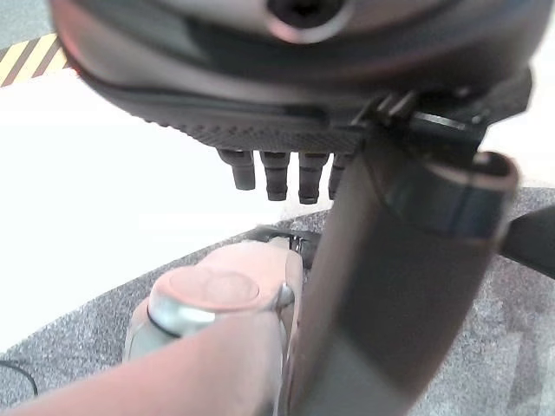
Which object lies further away from the lens, the spot at pixel 414,82 or the spot at pixel 23,235? Reply in plain English. I think the spot at pixel 23,235.
Distance, the spot at pixel 23,235 to the spot at pixel 337,275? Reply in plain English. Estimated: 0.677 m.
which one is more distant the spot at pixel 124,328 or the spot at pixel 365,362
Reply in plain English. The spot at pixel 124,328 is further away.
How far is the spot at pixel 337,275 from me, looking through this camera? Reply in plain English. It's 0.071 m away.
Camera-to-spot at pixel 349,261 range? Reply in plain English. 0.067 m.
depth of the spot at pixel 324,314
Reply in plain English. About 0.076 m from the camera.
How far would I have to move to get from the spot at pixel 414,82 to the spot at pixel 324,314 in a straight line? Reply in plain English. approx 0.061 m
